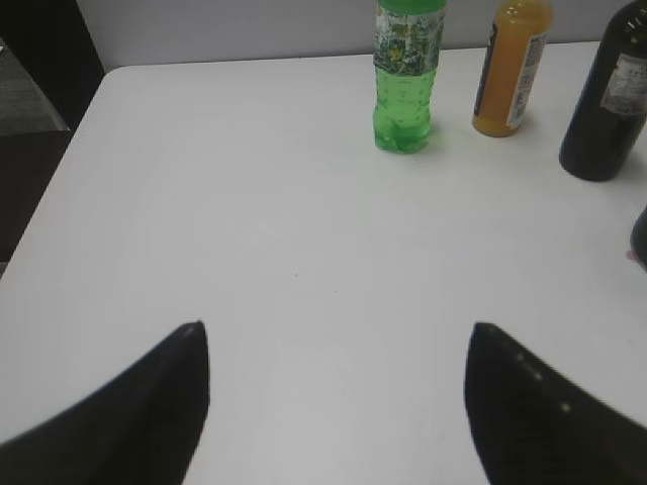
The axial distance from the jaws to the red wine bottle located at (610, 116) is 33.5 cm.
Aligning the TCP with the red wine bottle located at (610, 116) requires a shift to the right.
